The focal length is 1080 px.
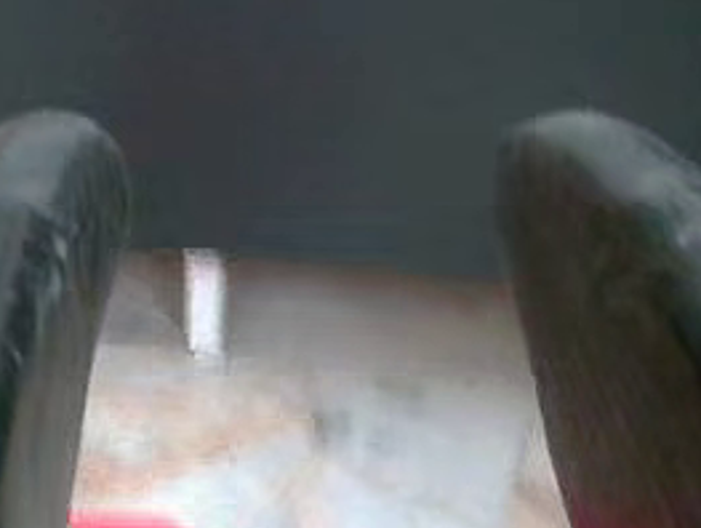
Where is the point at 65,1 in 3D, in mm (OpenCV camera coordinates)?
(-235, -214, 847)

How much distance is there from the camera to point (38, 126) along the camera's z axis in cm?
8.6

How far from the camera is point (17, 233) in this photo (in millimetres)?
67

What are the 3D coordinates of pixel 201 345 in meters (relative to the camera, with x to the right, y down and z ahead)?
(-0.170, 0.090, 1.208)

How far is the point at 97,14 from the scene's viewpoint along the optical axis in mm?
855

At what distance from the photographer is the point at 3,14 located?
2.795 ft

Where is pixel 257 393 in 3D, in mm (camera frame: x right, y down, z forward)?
(-107, 140, 1198)

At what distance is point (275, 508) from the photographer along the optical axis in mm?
1073

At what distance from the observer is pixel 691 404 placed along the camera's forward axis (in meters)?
0.067

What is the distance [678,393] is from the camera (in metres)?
0.068

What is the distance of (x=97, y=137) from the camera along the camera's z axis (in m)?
0.089

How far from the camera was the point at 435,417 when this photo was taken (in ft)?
3.973
